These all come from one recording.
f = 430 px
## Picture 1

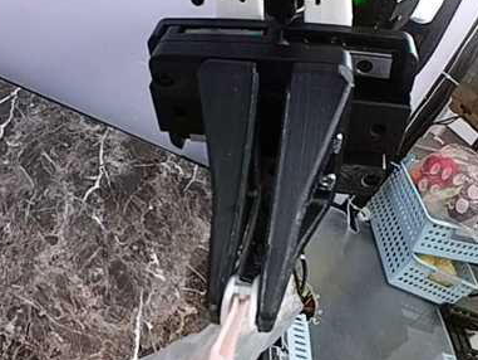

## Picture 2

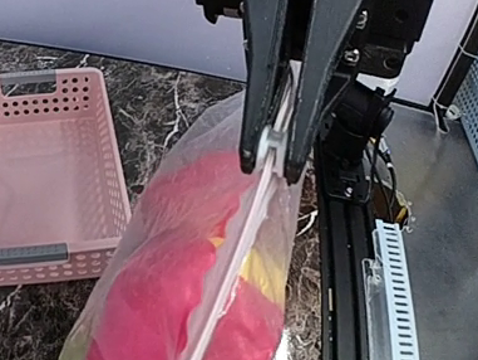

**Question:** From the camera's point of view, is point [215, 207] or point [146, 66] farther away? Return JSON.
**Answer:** {"answer": "point [146, 66]"}

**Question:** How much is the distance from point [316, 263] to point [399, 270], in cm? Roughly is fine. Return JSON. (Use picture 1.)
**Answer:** {"answer_cm": 18}

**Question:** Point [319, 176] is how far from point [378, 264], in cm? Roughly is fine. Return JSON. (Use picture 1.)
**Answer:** {"answer_cm": 76}

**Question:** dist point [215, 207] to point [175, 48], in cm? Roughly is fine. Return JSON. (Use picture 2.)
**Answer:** {"answer_cm": 69}

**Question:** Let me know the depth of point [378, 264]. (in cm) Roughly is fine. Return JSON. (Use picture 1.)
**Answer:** {"answer_cm": 83}

